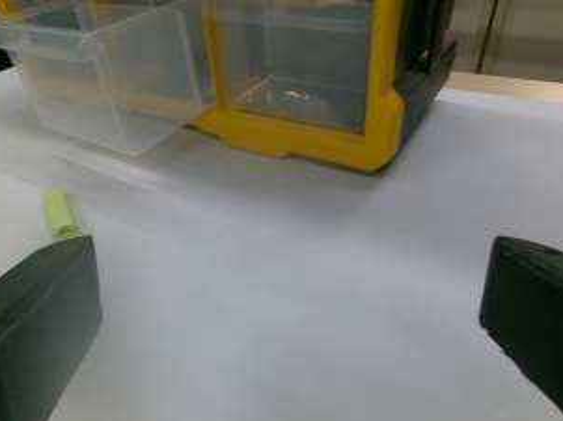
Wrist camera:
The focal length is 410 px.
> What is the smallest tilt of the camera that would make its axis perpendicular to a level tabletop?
52 degrees
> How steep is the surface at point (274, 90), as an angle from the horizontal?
87 degrees
